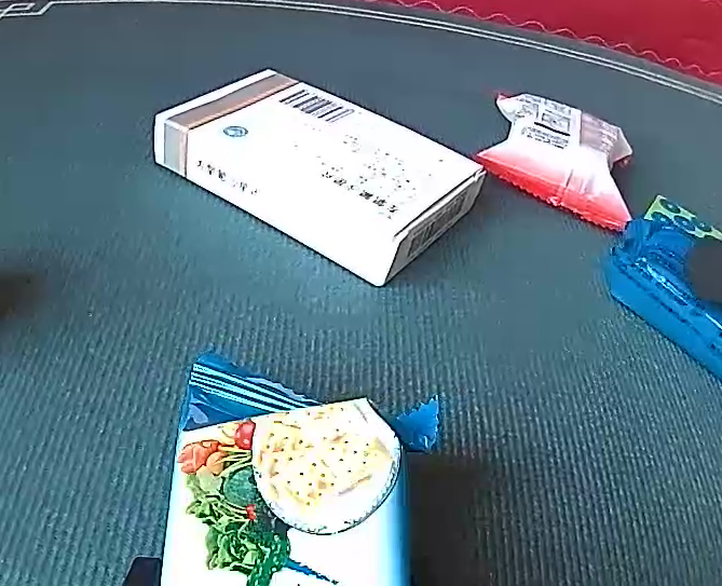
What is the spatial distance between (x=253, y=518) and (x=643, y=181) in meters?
0.27

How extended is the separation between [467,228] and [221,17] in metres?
0.23

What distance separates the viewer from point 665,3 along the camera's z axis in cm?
55.2

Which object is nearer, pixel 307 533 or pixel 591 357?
pixel 307 533

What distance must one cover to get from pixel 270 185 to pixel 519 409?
0.340ft

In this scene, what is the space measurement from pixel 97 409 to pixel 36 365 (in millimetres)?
24

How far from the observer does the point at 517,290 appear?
220mm

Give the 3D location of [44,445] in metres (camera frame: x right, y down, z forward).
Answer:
(-0.076, 0.035, 0.144)

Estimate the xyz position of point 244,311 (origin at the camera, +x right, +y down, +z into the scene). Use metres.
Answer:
(-0.033, 0.005, 0.190)

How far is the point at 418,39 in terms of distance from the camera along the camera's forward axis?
15.40 inches

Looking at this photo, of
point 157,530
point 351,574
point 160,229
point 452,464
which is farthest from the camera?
point 160,229

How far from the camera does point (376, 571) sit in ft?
0.33

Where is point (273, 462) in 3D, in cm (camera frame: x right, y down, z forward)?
(-1.6, 3.0, 11.6)

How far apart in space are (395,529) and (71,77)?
0.28m

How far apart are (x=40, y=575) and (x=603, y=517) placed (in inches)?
5.39

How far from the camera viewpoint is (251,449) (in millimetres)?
119

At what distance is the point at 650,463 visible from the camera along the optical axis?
0.17 meters

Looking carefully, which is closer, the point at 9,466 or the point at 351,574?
the point at 351,574

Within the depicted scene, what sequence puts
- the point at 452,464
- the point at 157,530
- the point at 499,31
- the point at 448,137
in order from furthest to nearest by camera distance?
1. the point at 499,31
2. the point at 448,137
3. the point at 452,464
4. the point at 157,530

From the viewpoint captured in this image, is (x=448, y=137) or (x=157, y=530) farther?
(x=448, y=137)

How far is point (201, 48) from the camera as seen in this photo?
333mm

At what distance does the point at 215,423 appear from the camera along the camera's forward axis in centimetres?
12.7

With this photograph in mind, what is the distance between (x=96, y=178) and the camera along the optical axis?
230 millimetres
